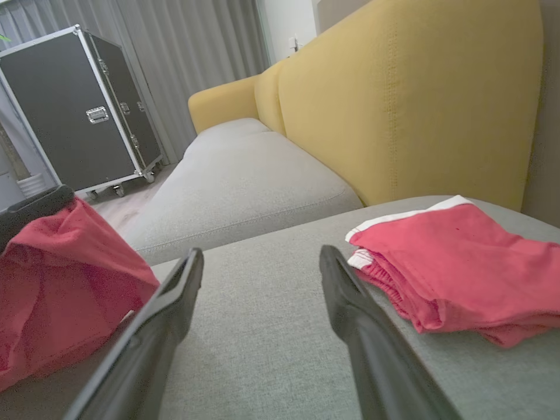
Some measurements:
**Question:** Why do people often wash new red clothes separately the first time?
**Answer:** The red dye can run and stain other clothes.

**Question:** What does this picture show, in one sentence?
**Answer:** A gripper's two fingers reach over a grey and yellow sofa with red fabric items on either side, and a black wheeled case stands near grey curtains in the background.

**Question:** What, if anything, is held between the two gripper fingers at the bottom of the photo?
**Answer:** Nothing

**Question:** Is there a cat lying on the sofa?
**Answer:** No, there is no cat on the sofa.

**Question:** camera-to-black flight case near 71,111 minus camera-to-point near 409,98?
**Answer:** 166.5 cm.

